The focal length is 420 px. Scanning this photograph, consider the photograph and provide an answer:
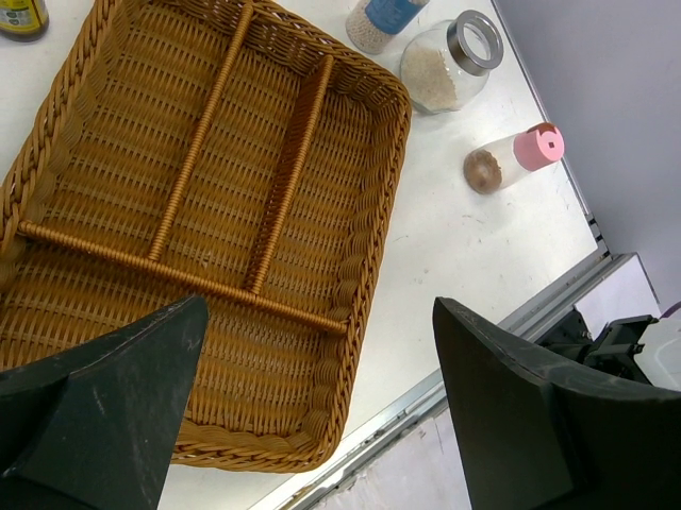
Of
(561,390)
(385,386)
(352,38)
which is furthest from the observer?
(352,38)

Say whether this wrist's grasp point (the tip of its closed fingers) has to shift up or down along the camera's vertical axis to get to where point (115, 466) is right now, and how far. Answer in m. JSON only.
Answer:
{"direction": "down", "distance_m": 0.029}

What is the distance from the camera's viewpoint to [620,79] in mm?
599

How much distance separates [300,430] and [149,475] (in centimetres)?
29.4

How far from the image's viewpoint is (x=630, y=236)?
2.220 ft

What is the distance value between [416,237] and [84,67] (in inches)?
14.30

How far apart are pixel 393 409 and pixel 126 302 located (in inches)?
11.41

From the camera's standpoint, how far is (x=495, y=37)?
460 millimetres

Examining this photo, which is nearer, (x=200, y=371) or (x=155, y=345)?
(x=155, y=345)

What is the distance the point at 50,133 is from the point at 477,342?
32.6cm

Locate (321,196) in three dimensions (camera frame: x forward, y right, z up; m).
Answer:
(0.442, -0.011, 0.067)

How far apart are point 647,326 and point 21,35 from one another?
2.125ft

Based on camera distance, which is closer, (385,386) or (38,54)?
(38,54)

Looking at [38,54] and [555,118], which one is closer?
[38,54]

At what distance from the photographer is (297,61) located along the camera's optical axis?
43.1 centimetres

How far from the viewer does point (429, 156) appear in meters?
0.529

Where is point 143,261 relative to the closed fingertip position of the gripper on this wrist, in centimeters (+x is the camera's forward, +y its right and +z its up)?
(15.7, -13.4, 1.5)

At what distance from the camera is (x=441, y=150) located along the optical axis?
0.539 metres

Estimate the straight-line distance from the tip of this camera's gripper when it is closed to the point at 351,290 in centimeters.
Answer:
24.9

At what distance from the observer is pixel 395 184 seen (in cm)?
41.9

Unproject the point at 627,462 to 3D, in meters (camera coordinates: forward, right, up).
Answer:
(0.055, 0.039, -0.027)

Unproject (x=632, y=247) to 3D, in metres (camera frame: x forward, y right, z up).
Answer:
(0.681, 0.495, 0.020)

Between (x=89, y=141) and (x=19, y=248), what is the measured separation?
0.351 feet

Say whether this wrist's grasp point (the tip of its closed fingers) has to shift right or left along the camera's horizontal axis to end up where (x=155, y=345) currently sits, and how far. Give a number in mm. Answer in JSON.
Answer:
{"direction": "left", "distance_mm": 42}

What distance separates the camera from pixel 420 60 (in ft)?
1.553

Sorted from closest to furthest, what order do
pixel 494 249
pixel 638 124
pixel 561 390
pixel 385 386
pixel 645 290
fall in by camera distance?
pixel 561 390 → pixel 385 386 → pixel 494 249 → pixel 638 124 → pixel 645 290

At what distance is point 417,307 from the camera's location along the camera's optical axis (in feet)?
1.589
